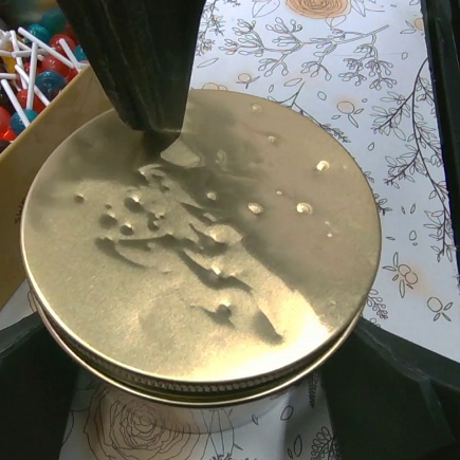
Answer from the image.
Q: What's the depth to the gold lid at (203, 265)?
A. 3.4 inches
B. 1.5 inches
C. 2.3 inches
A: A. 3.4 inches
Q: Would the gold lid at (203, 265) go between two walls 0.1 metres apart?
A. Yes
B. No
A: A. Yes
